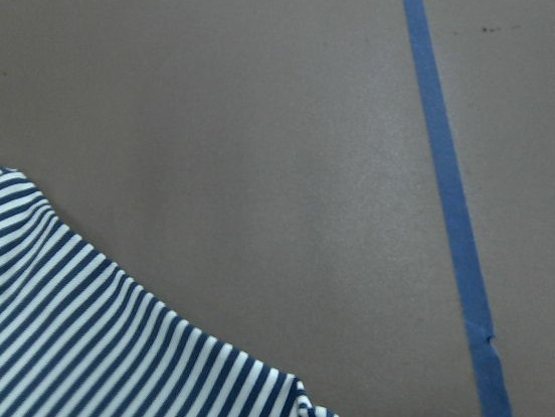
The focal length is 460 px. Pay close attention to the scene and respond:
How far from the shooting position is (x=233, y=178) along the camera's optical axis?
0.21m

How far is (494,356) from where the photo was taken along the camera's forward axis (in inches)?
6.47

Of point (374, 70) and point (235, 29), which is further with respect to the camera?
point (235, 29)

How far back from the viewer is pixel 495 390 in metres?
0.16

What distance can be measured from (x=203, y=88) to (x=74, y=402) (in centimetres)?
14.8

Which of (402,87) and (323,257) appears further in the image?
(402,87)

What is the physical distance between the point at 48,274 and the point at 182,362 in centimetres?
6.9

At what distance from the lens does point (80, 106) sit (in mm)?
234

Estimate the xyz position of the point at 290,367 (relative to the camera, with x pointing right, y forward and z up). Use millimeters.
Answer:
(5, 170, -58)

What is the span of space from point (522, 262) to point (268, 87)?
5.39 inches

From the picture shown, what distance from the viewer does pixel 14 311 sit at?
18.6 centimetres

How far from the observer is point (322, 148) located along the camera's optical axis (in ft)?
0.69

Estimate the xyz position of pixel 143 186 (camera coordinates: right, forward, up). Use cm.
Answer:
(-6.0, 21.0, 1.0)

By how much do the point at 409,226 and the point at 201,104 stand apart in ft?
0.38

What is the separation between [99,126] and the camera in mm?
228

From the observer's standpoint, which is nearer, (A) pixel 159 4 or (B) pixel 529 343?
(B) pixel 529 343

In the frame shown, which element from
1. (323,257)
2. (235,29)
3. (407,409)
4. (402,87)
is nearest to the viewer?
(407,409)

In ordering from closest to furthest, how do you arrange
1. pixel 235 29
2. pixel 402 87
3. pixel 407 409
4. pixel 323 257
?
pixel 407 409 < pixel 323 257 < pixel 402 87 < pixel 235 29

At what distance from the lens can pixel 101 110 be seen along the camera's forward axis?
9.12 inches

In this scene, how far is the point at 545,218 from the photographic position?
184 mm

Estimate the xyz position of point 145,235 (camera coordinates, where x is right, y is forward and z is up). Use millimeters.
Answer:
(-56, 200, -11)

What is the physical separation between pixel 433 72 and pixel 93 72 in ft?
0.57

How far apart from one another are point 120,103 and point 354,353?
0.16 metres
